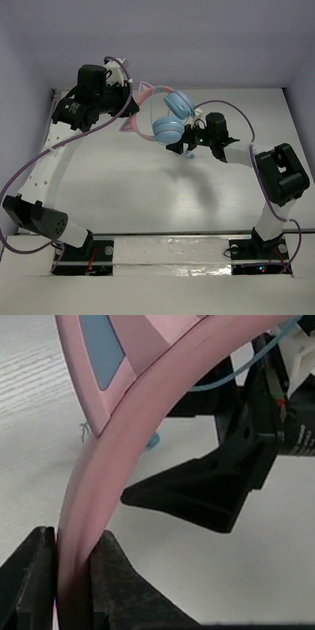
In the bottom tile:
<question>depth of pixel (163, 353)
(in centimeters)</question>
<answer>12.0 centimeters</answer>
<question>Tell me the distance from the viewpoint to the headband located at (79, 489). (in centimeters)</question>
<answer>12.2 centimeters</answer>
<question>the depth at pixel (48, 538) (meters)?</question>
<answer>0.130 meters</answer>
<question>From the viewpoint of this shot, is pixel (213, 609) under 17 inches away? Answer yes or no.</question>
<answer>No</answer>
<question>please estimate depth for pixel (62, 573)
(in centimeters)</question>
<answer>12.5 centimeters</answer>
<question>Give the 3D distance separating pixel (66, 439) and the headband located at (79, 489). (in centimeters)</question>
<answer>36.9 centimeters</answer>
